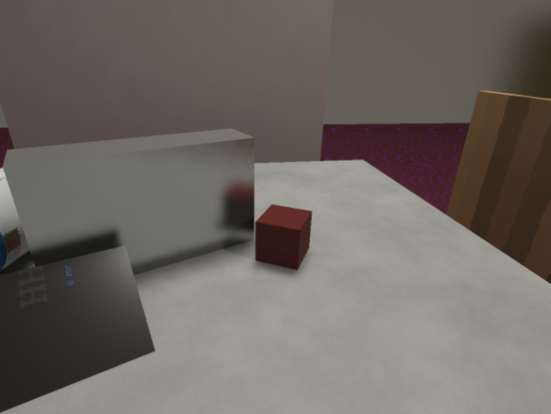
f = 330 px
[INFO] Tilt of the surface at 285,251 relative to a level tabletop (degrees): 90
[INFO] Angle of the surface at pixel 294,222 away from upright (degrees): 90
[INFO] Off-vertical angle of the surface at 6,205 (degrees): 36
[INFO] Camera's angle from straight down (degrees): 66
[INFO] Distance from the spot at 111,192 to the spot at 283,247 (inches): 5
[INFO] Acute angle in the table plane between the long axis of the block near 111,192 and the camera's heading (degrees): 56
